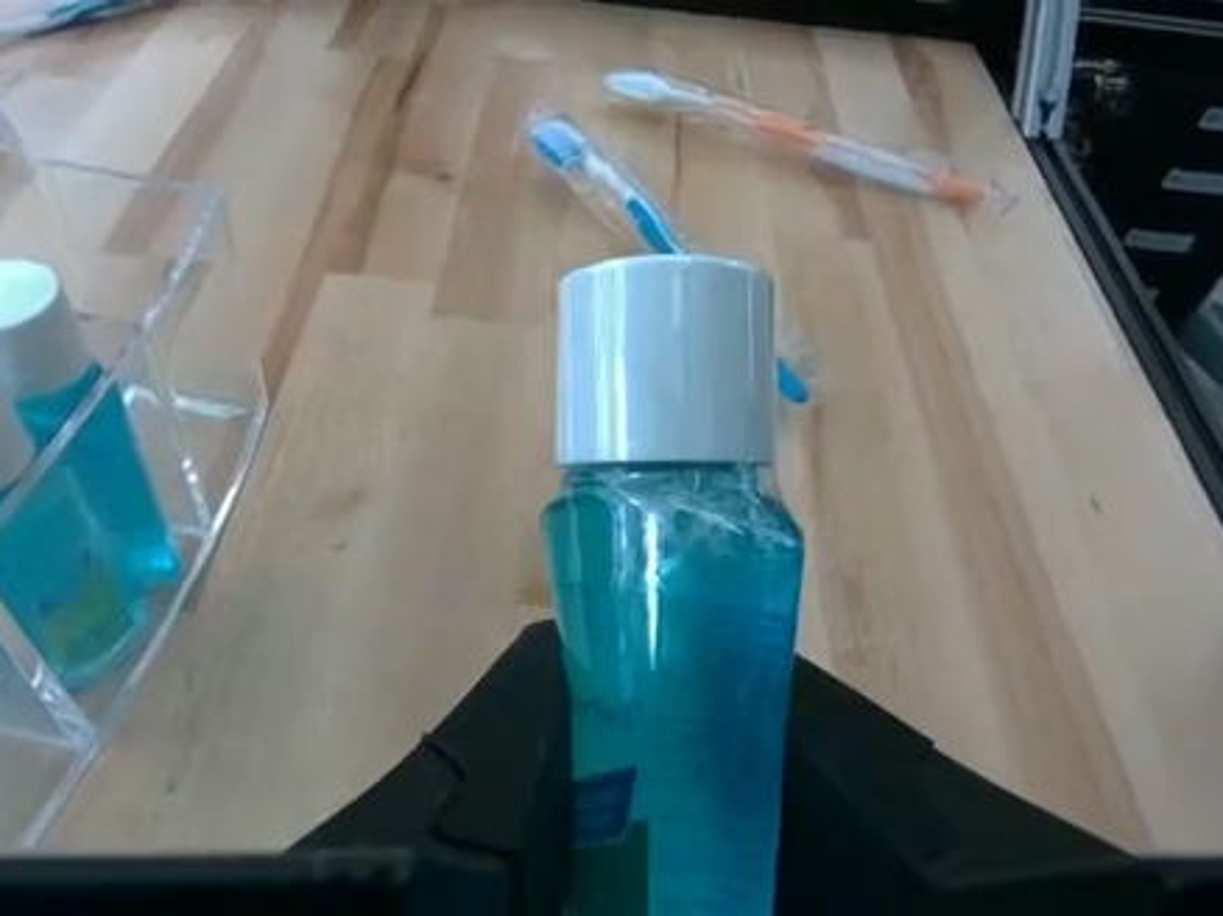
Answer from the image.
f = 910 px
I'm about to grab the cap near (x=665, y=316). How wide is it?
Answer:
2.1 cm or so.
the cap near (x=665, y=316) or the toothbrush near (x=649, y=87) nearer to camera
Answer:
The cap is nearer the lens.
